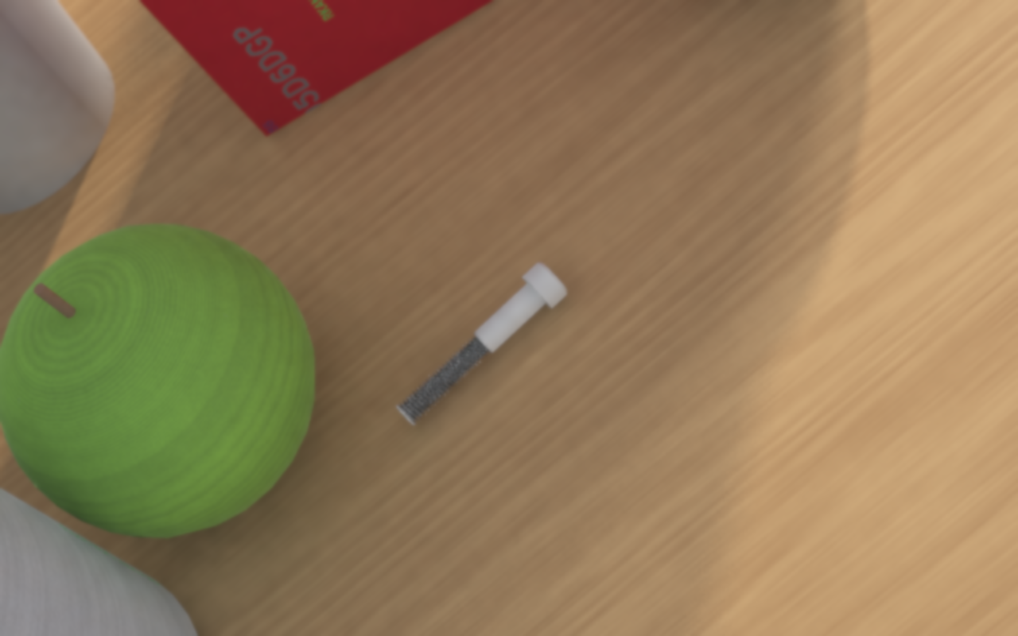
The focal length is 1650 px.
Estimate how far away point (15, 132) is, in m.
0.421
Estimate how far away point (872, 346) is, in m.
0.324
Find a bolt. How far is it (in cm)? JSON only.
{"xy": [488, 338], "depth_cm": 35.4}
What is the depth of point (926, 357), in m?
0.318
